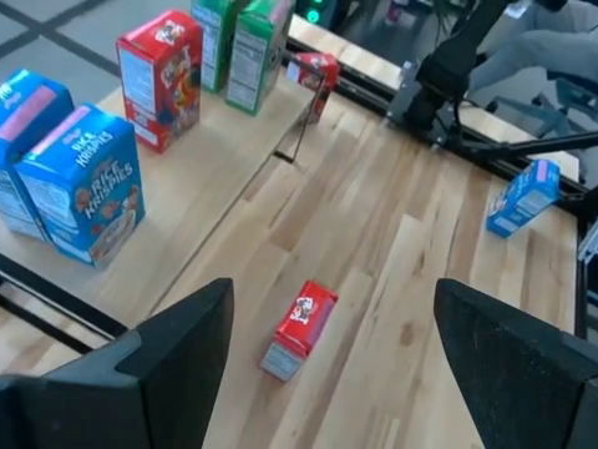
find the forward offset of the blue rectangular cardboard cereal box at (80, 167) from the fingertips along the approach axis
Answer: 16.7cm
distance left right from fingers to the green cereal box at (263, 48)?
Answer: Left 5.3cm
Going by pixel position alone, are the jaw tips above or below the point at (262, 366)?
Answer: Above
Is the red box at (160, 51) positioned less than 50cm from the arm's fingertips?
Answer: Yep
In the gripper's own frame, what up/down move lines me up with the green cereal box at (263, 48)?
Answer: Up 8.9cm
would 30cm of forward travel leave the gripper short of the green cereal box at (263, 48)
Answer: Yep
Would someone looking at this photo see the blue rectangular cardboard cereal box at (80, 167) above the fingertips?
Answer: Yep
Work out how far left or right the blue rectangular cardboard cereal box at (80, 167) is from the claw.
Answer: Left 15.9cm
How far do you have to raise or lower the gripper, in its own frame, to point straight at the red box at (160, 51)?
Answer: Up 8.0cm
